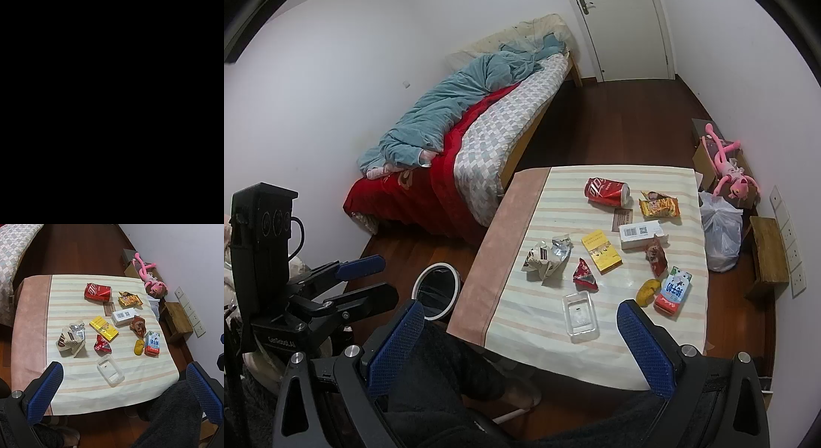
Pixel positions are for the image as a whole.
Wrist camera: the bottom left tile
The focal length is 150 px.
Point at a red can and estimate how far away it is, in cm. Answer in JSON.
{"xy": [97, 292], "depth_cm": 59.0}
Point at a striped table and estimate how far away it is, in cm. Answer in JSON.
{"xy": [79, 387], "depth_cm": 40.9}
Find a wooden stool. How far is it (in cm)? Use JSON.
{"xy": [178, 320], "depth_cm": 108.1}
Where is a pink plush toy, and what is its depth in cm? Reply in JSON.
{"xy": [151, 279], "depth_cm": 124.9}
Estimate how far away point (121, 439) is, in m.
0.663
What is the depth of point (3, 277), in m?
0.509
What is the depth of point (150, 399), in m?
0.462
